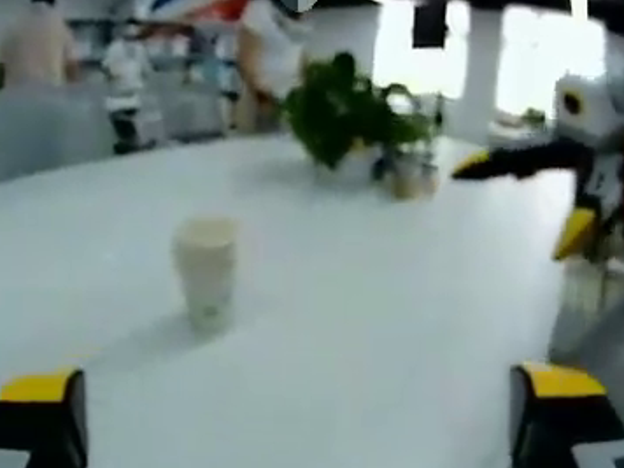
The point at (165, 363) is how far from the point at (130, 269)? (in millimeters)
206
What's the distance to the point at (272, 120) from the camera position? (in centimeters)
157.5
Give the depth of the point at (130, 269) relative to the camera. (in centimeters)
49.4
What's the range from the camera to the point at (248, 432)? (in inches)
11.2
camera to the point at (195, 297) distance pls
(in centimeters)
37.1
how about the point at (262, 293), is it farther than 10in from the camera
Yes
